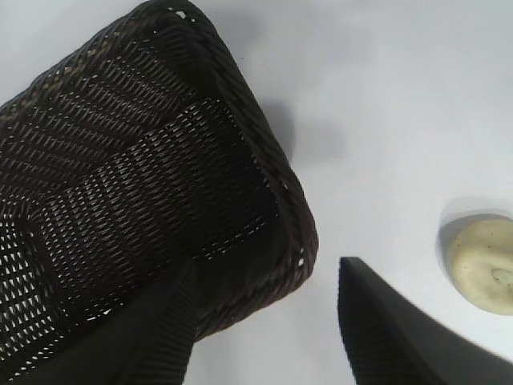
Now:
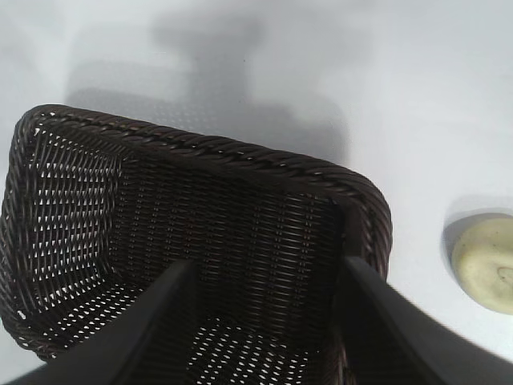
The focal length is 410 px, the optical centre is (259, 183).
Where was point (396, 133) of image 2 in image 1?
[394, 131]
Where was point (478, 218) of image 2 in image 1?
[474, 219]
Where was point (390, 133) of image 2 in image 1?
[389, 131]
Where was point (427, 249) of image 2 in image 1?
[422, 249]
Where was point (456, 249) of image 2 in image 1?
[451, 249]
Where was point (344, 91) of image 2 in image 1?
[343, 88]
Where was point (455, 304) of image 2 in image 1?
[449, 304]
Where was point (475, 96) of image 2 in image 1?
[475, 96]
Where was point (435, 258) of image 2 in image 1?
[430, 258]
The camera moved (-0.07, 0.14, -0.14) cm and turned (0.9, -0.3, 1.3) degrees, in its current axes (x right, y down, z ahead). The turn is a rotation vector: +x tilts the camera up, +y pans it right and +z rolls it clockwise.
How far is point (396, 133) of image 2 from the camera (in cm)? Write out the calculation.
In image 1: (394, 131)
Lens distortion: small
Corrected for the turn = (394, 131) rotated by (-0.9, 0.3, -1.3) degrees = (395, 134)
Shift in x = 395 - 396 = -1 px, too small to triangulate
Depth: about 31.4 cm
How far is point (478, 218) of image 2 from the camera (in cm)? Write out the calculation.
In image 1: (474, 219)
Lens distortion: small
Corrected for the turn = (474, 219) rotated by (-0.9, 0.3, -1.3) degrees = (478, 221)
Shift in y = 221 - 218 = 3 px, too small to triangulate
Depth: about 29.5 cm
